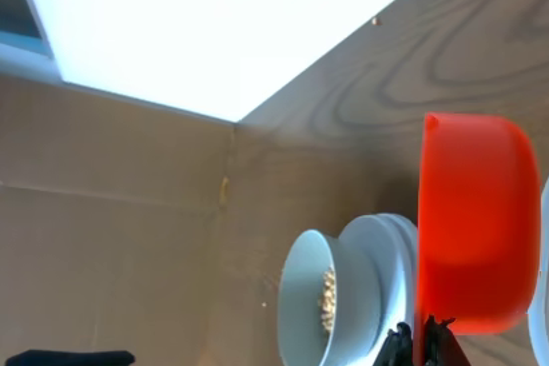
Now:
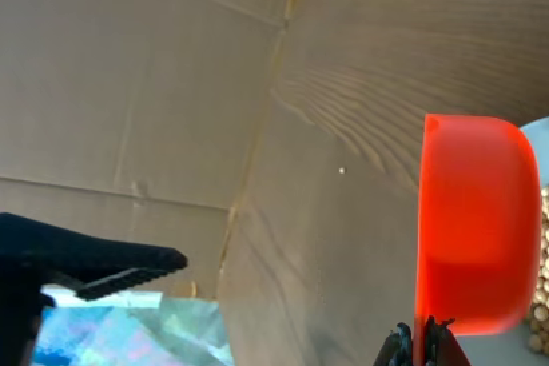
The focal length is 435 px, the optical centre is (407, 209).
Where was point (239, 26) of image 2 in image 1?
[185, 218]
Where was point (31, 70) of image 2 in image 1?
[18, 290]
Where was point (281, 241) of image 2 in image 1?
out of view
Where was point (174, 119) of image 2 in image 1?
[138, 303]
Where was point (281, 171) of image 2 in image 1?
[229, 323]
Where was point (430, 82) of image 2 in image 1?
[302, 228]
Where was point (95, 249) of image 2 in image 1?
[80, 362]
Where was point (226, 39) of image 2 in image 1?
[176, 231]
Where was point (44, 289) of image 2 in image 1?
out of view
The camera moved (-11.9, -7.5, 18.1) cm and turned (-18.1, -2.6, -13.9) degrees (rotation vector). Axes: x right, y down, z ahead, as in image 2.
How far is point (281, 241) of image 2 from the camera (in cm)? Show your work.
Same point in image 1: out of view, so can't triangulate
Depth ~ 65.2 cm
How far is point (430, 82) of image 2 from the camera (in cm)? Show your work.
Same point in image 1: (302, 228)
Lens distortion: small
Corrected for the turn = (302, 228) rotated by (18.1, 2.6, 13.9) degrees = (334, 65)
Parallax in x = 334 - 430 = -96 px
Pixels from centre = 334 - 407 = -73 px
Depth = (focal length * move right - pixels from centre * move ahead) / parallax = (435 * (-11.9) - (-73) * 18.1) / (-96) = (-5176.5 - (-1321.3)) / (-96) = -3855.2 / (-96) = 40.2 cm
